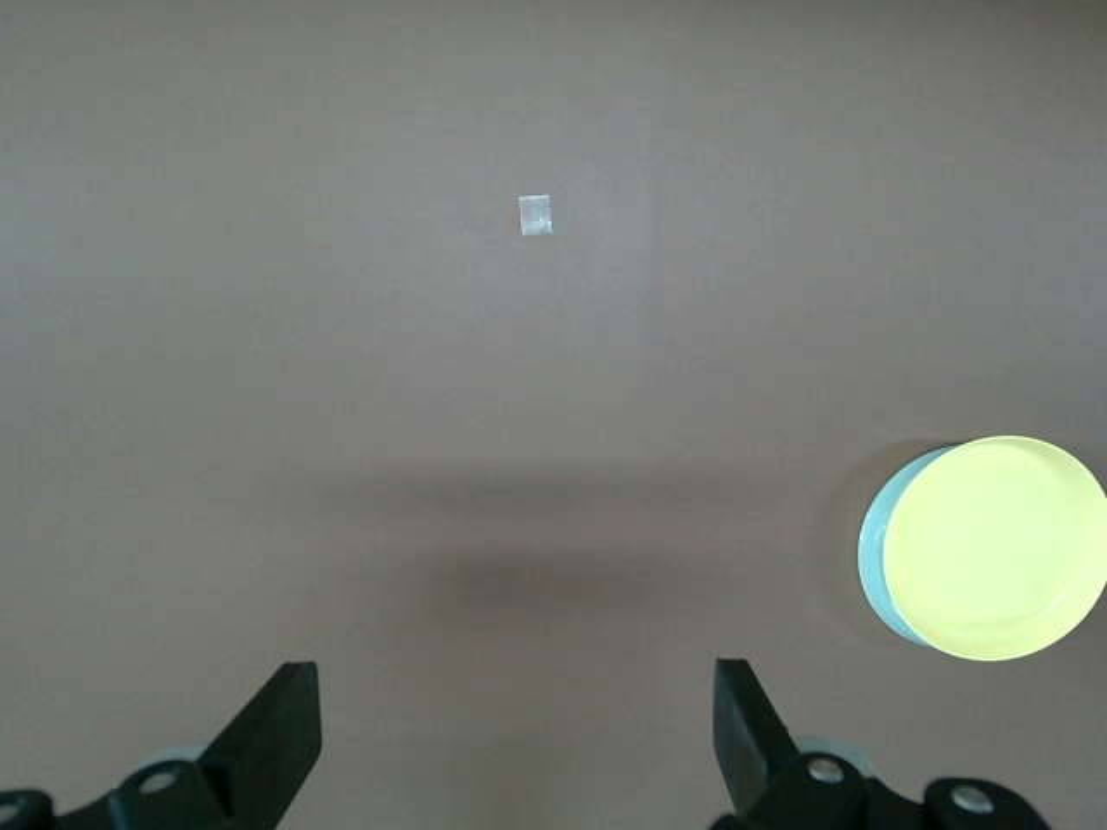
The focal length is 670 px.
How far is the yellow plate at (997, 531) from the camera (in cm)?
55.5
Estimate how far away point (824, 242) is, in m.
0.528
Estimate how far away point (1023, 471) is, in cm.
53.7
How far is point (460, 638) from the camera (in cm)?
56.9
